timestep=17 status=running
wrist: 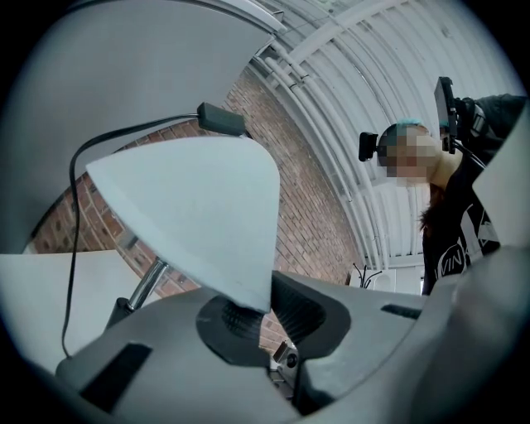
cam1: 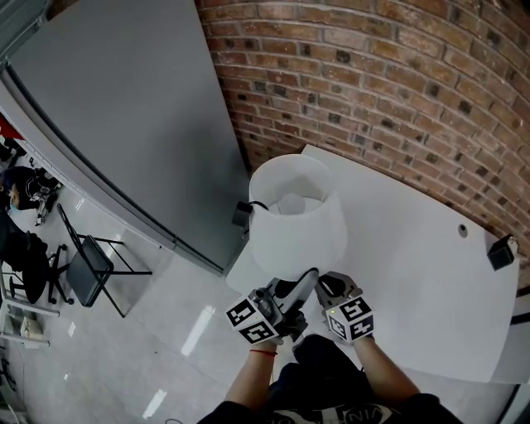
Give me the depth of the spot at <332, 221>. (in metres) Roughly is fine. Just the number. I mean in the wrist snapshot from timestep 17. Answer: 1.3
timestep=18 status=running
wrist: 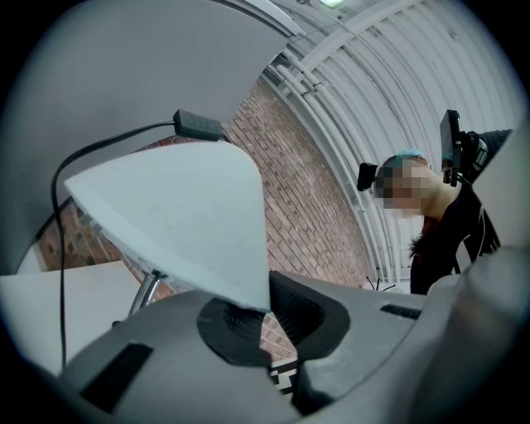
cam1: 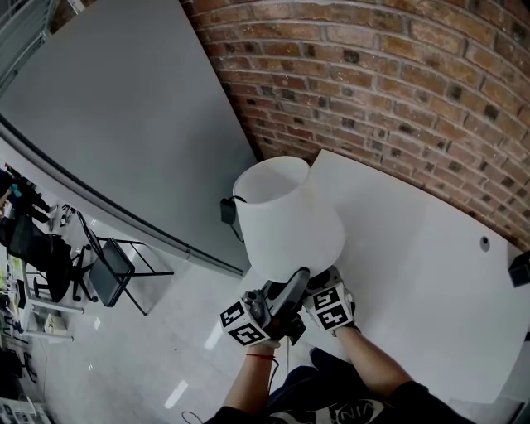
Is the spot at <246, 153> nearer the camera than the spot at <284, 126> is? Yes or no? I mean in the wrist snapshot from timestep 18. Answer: Yes
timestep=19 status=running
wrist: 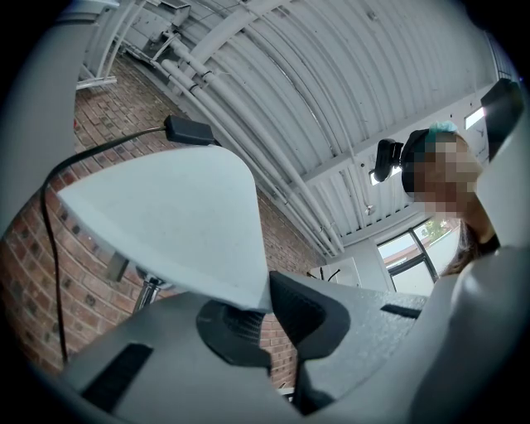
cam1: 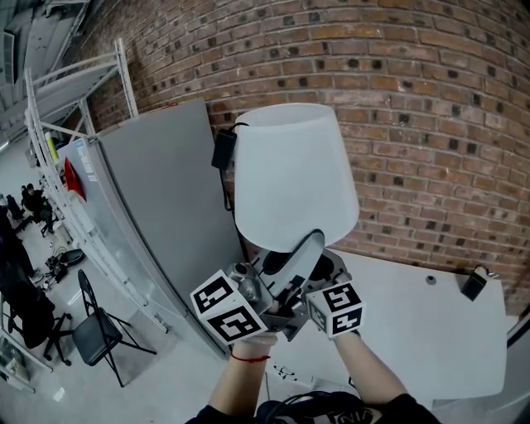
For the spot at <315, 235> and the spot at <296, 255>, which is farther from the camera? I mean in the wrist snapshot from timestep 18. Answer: spot at <315, 235>
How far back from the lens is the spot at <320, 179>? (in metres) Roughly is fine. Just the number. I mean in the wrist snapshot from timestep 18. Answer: 1.1
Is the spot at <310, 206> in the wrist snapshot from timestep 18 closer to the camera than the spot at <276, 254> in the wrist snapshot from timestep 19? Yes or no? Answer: Yes
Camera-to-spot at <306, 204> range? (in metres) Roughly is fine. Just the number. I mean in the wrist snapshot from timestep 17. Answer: 1.1
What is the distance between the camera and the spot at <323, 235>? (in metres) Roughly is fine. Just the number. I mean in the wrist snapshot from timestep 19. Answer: 1.9
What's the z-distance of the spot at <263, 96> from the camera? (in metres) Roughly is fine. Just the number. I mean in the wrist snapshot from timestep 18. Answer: 1.0
